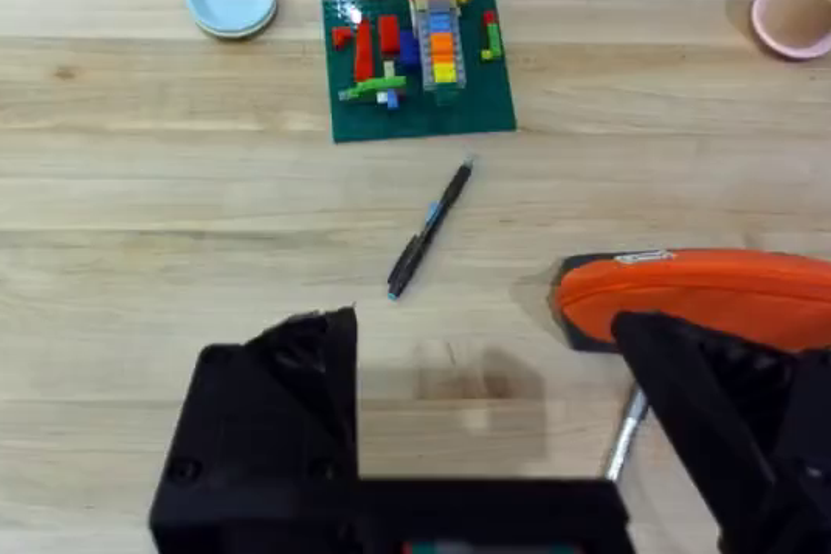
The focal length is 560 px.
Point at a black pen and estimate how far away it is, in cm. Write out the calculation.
Pixel: (428, 230)
Edge pixels: (388, 296), (467, 160)
Apparent size = √((467 − 388)² + (296 − 160)²) = 157 px
True size ≈ 13.5 cm
Distance = focal length × true size / apparent size = 560 × 13.5 / 157 = 48.2 cm
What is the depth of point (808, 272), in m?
0.369
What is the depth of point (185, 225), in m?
0.470
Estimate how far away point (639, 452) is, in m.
0.431
